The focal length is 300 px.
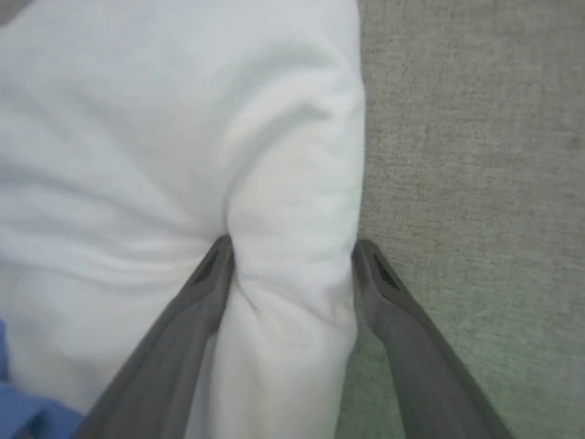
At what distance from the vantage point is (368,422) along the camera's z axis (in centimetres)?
9.0

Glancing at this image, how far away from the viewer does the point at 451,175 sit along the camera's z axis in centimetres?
9.1

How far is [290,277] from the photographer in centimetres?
8.5

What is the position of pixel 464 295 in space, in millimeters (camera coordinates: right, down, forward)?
(49, 22, 86)

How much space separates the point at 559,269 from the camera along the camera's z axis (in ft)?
0.268

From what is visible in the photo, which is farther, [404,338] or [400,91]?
[400,91]

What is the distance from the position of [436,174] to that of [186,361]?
0.085 metres

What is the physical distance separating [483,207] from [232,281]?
78 mm

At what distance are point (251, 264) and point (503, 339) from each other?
73 millimetres

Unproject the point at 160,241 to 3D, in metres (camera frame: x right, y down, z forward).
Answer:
(-0.046, 0.008, 0.105)

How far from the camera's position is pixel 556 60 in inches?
3.46

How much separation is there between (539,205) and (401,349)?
0.187ft

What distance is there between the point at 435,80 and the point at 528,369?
0.087 m

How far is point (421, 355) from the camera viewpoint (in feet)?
0.218

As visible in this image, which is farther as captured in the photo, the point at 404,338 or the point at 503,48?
the point at 503,48

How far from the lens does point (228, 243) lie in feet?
0.320

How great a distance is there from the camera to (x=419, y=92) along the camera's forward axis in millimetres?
95

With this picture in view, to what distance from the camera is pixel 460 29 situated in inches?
3.75

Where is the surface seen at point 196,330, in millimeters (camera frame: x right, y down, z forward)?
(-23, 27, 73)

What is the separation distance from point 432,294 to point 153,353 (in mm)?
75
